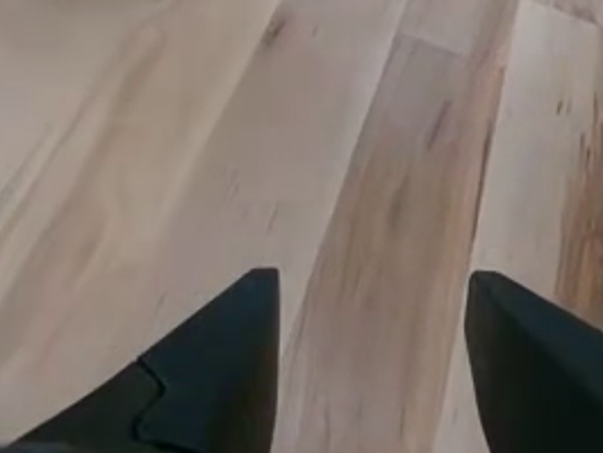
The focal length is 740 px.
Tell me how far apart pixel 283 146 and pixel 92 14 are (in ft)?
0.27

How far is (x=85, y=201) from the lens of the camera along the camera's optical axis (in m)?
0.21

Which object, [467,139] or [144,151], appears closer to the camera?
[144,151]

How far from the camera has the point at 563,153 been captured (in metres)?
0.26

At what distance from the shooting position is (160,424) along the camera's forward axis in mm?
63

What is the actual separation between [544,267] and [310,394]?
87 mm

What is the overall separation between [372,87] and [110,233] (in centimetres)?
10.5

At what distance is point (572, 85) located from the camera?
0.909 feet

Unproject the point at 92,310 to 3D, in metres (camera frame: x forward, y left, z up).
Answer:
(0.192, 0.054, -0.021)

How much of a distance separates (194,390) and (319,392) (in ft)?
0.42

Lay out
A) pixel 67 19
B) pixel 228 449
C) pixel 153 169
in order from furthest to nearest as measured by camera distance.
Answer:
pixel 67 19, pixel 153 169, pixel 228 449

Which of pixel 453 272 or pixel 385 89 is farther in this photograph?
pixel 385 89

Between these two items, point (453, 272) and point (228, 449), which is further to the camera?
point (453, 272)

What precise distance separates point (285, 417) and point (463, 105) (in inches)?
5.15

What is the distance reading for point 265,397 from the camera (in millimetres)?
93

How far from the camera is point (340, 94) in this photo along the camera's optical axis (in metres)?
0.25

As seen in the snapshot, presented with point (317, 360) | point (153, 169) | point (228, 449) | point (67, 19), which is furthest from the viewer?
point (67, 19)

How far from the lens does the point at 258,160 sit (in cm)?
22.8

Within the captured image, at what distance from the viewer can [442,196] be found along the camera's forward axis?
0.771 feet

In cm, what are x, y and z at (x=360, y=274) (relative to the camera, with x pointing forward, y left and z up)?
(21.4, -1.7, -1.3)

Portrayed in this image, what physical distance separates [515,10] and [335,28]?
8.2cm

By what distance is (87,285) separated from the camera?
0.641 feet

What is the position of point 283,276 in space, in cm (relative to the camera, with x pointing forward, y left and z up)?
(20.8, 0.5, -1.4)
